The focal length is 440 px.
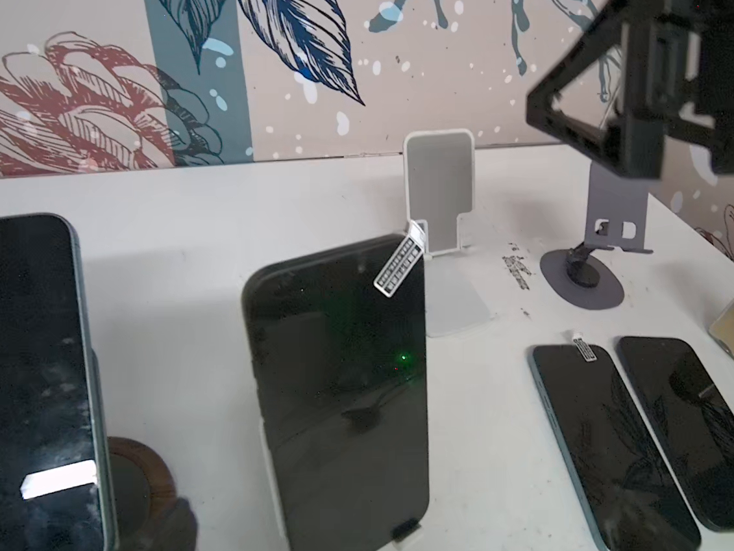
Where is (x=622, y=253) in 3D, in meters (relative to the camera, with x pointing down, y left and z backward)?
(-0.023, -0.289, -0.472)

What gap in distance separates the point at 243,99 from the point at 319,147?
0.348 feet

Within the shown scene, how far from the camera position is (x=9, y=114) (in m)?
0.452

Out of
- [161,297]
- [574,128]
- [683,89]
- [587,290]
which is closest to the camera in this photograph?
[683,89]

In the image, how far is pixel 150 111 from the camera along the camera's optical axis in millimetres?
488

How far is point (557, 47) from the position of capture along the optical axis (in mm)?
584

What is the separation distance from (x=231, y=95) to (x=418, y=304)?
41.8 centimetres

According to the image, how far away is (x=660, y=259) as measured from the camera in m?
0.473

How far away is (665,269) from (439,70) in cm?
35.4

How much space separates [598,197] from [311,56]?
34.4 centimetres

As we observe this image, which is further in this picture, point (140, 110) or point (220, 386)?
point (140, 110)

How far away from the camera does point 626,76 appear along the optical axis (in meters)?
0.142

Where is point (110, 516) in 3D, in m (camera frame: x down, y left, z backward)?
(0.094, 0.106, -0.194)

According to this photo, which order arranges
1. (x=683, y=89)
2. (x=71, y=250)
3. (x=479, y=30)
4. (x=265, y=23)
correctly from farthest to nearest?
(x=479, y=30) → (x=265, y=23) → (x=71, y=250) → (x=683, y=89)

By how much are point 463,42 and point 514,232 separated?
0.246 m

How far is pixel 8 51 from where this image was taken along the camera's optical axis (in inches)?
16.67

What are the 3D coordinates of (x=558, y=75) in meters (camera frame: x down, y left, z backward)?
(-0.083, -0.085, -0.186)

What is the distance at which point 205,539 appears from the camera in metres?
0.251

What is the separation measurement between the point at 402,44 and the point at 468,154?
9.48 inches

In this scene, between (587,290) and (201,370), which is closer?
(201,370)

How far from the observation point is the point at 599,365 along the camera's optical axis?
0.347 m

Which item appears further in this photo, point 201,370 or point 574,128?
point 201,370

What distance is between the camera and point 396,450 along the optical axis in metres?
0.202
